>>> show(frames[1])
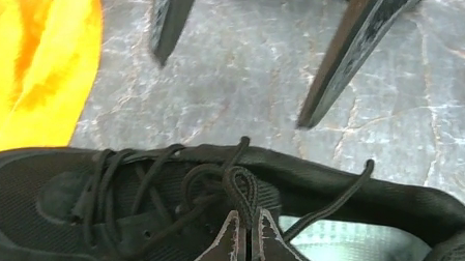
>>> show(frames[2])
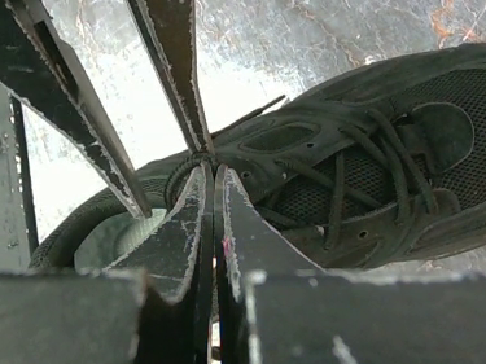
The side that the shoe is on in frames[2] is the right.
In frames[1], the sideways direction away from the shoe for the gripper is right.
